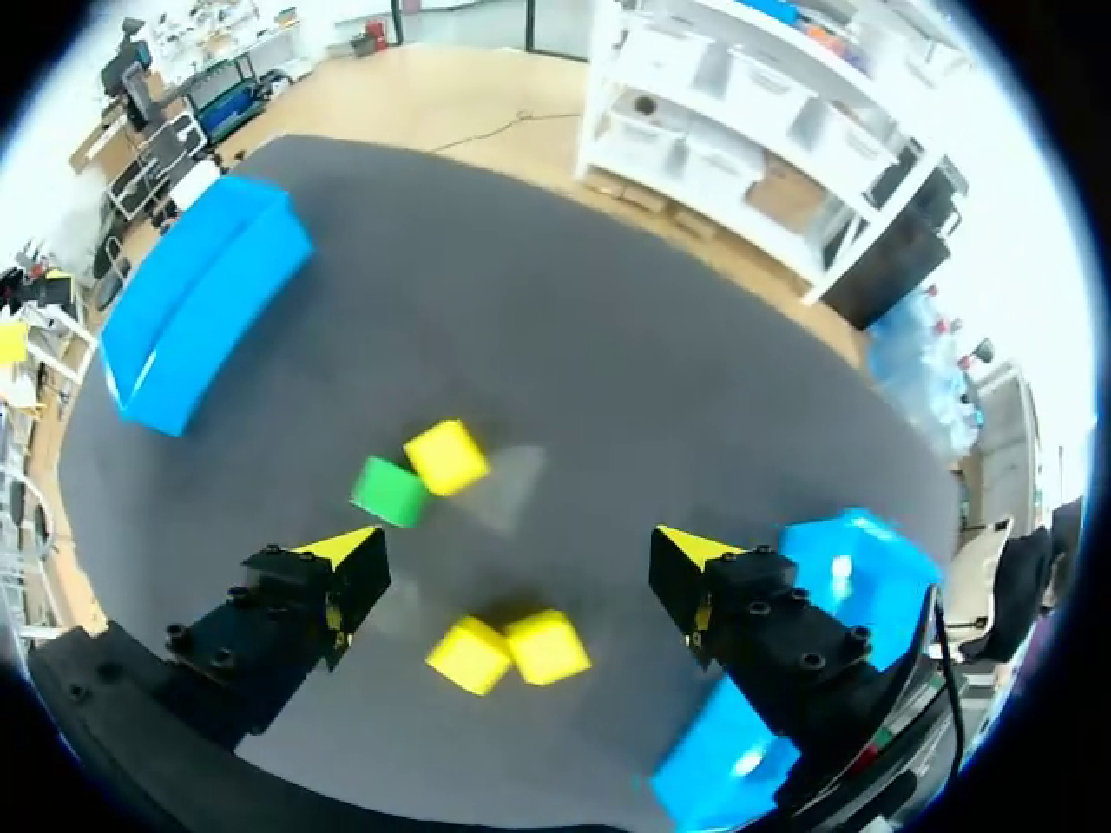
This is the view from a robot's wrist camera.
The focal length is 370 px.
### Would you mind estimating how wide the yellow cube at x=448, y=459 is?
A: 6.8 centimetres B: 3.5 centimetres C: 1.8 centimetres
B

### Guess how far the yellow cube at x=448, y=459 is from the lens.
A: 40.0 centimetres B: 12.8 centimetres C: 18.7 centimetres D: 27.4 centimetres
C

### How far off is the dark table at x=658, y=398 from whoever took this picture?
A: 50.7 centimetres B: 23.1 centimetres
B

